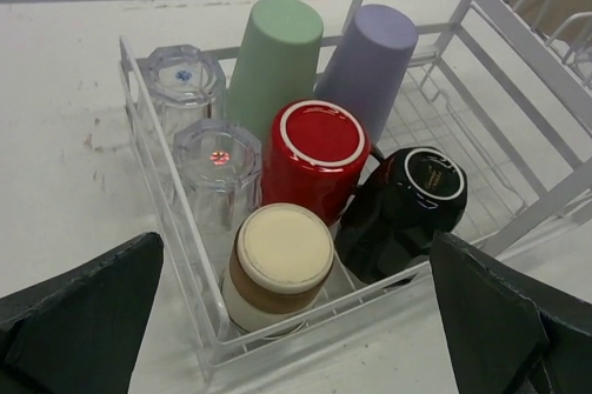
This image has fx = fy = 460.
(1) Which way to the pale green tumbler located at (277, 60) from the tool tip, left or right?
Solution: left
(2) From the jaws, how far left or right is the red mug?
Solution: 0.4 in to the right
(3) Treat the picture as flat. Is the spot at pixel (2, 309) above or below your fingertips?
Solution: below
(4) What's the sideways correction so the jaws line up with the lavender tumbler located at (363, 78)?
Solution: 2.0 in to the right
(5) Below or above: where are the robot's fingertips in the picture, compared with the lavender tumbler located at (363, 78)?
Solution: below
